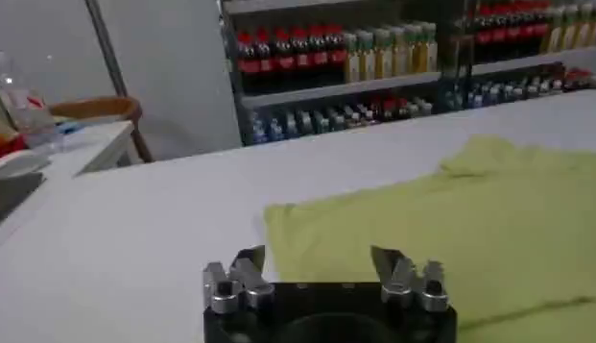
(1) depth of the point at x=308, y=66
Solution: About 133.4 centimeters.
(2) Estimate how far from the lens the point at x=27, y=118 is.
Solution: Around 70.1 centimeters.
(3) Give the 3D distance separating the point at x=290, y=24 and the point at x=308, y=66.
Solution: About 36.7 centimeters, straight-line.
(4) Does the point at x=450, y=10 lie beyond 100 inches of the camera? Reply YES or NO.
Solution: NO
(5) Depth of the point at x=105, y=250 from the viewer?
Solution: The depth is 39.2 centimeters.
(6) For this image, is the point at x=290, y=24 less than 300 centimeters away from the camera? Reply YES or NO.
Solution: YES
